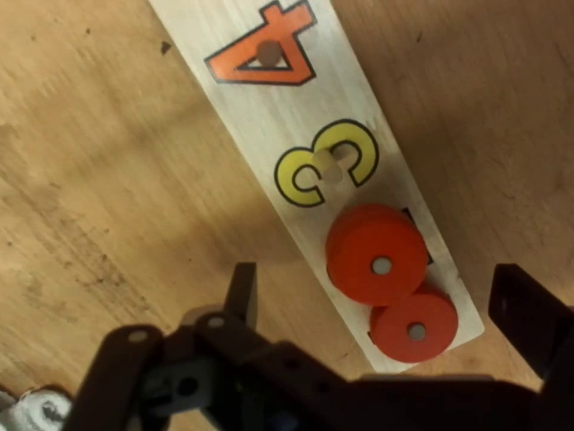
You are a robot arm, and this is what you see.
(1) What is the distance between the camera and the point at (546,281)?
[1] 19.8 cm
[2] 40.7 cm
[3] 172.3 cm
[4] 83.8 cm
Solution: 1
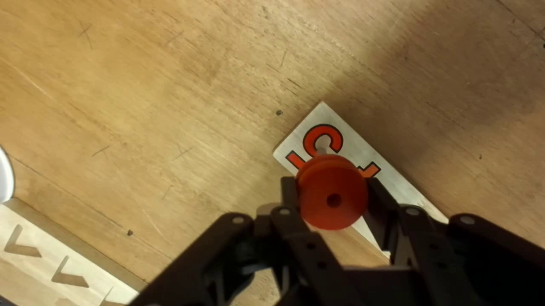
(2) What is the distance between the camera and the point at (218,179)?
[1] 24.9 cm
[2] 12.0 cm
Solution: 1
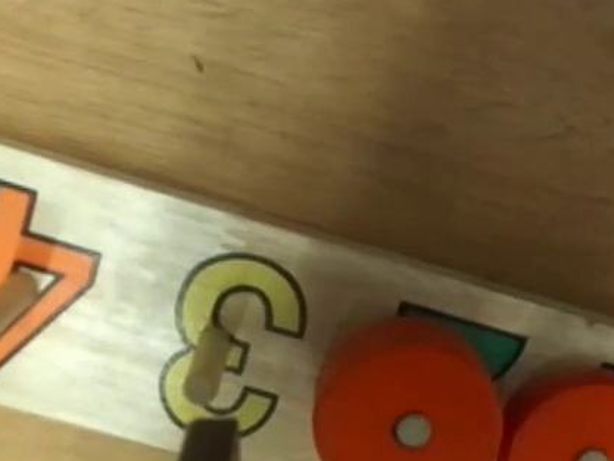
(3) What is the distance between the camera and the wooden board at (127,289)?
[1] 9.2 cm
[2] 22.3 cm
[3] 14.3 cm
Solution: 2
